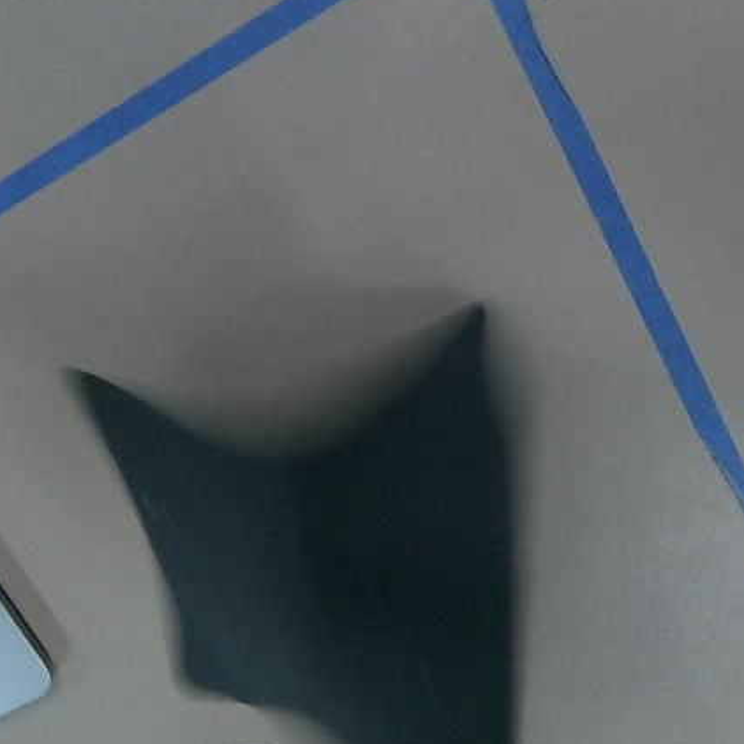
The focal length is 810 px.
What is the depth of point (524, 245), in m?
0.283
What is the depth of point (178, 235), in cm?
29.2
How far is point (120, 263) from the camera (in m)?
0.296
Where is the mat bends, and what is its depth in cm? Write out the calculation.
Position in the image: (353, 554)
Opposite edges: (172, 596), (513, 540)
Apparent size = √((513 - 172)² + (596 - 540)²) = 346 px
Real size ≈ 13.6 cm
Distance = focal length × real size / apparent size = 810 × 13.6 / 346 = 31.8 cm
